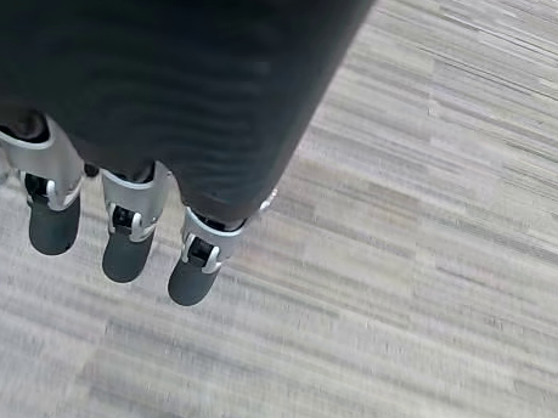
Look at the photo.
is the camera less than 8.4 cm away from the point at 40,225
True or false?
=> False
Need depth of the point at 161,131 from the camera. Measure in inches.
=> 2.5 in
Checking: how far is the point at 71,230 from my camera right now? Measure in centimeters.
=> 15.7 cm
